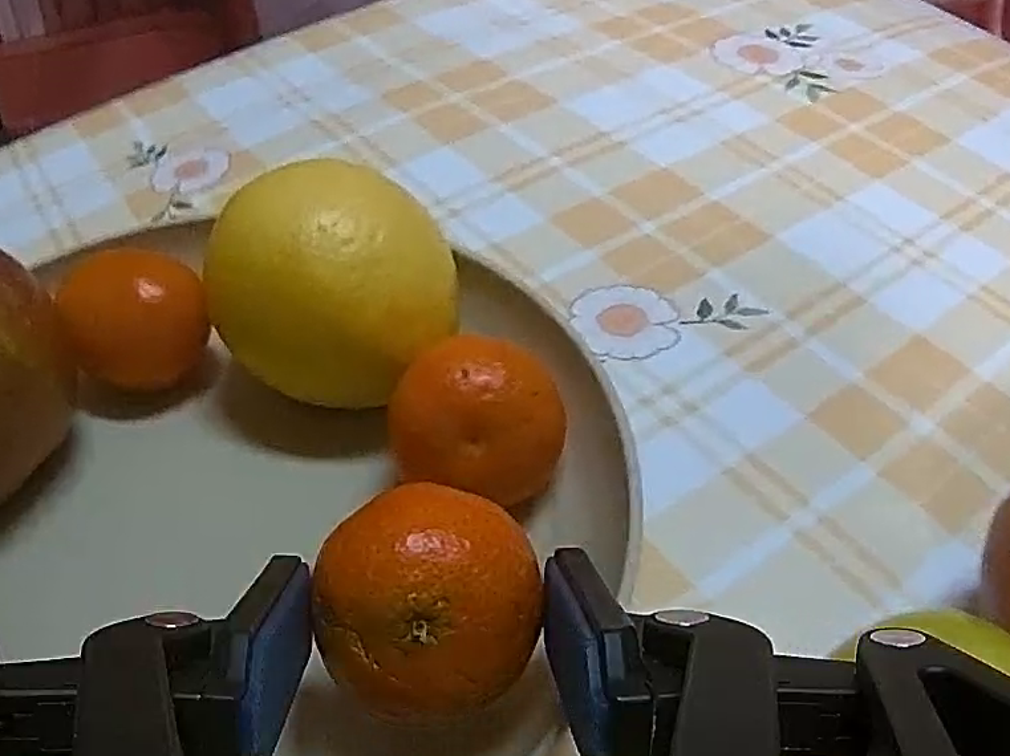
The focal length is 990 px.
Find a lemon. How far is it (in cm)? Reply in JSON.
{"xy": [328, 275], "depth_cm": 21.0}
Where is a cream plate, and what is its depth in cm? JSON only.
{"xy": [166, 503], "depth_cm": 22.3}
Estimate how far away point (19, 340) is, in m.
0.20
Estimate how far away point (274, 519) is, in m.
0.22
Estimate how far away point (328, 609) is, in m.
0.13
